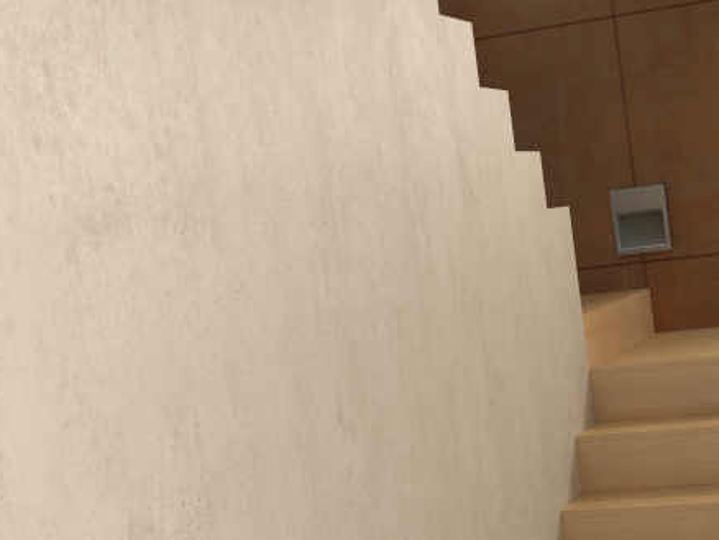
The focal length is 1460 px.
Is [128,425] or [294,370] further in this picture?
[294,370]

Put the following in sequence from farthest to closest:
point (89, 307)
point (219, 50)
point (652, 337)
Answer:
point (652, 337)
point (219, 50)
point (89, 307)

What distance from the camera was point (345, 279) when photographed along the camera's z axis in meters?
3.12

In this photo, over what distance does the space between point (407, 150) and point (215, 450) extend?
118 cm

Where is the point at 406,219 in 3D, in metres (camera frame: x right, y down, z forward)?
(0.11, -0.12, 3.47)

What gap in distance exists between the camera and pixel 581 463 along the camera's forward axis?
14.9ft

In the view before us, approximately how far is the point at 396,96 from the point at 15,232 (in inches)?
59.6

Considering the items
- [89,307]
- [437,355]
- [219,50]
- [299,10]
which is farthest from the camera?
[437,355]

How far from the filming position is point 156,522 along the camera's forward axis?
7.82 feet

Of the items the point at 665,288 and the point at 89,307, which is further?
the point at 665,288

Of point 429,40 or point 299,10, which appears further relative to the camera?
point 429,40

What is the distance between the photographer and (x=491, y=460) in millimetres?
3820

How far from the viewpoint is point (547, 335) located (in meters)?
4.38

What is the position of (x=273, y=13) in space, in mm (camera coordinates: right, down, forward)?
(-170, -512, 2949)

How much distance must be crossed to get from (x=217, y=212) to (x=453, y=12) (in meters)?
3.44

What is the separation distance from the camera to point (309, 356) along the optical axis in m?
2.93

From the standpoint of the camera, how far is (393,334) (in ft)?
10.9

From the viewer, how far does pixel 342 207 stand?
3145 mm

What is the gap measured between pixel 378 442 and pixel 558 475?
1.30 m

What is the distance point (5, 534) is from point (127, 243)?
1.77ft

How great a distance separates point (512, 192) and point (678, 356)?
0.94 meters

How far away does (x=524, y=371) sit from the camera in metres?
4.15

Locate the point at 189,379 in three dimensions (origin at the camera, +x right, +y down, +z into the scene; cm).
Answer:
(-29, 19, 252)
